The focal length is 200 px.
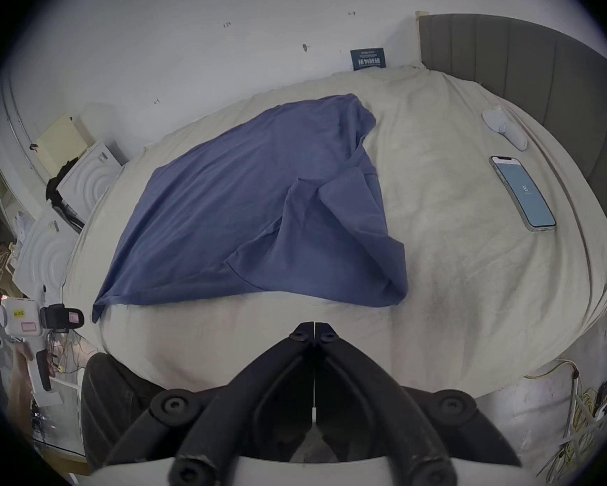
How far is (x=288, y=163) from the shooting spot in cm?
30.9

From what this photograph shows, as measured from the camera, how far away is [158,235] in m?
0.320

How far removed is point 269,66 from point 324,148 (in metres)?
0.913

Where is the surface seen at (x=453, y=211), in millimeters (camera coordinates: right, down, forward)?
(175, -36, 189)

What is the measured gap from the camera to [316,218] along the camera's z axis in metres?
0.228

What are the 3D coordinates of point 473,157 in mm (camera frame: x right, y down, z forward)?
(263, -133, 218)

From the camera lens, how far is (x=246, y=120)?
0.524 metres

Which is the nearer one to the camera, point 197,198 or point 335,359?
point 335,359

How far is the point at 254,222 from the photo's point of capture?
0.851 ft

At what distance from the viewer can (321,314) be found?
178 millimetres

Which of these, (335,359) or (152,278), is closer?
(335,359)

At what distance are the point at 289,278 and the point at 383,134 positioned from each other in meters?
0.285

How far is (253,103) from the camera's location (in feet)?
2.203

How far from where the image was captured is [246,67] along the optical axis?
758 mm

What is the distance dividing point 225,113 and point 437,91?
79.7 cm

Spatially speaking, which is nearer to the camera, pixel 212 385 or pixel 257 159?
pixel 212 385

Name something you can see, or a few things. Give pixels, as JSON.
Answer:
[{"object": "phone", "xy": [523, 194]}, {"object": "grey headboard", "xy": [523, 63]}]

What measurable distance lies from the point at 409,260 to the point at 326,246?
3.42 inches
